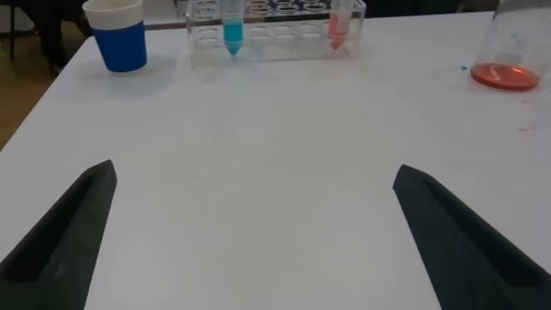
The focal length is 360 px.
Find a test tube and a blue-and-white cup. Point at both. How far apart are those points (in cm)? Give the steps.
Test tube: at (231, 33), depth: about 49.0 cm
Blue-and-white cup: at (117, 28), depth: about 45.4 cm
Difference across the image: about 14.7 cm
Depth difference = 49.0 - 45.4 = 3.6 cm
Straight-line distance = sqrt(difference across the image^2 + depth difference^2) = sqrt(14.7^2 + 3.6^2) = 15.1 cm
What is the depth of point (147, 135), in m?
0.397
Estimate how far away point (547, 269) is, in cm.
25.0
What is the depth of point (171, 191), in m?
0.327
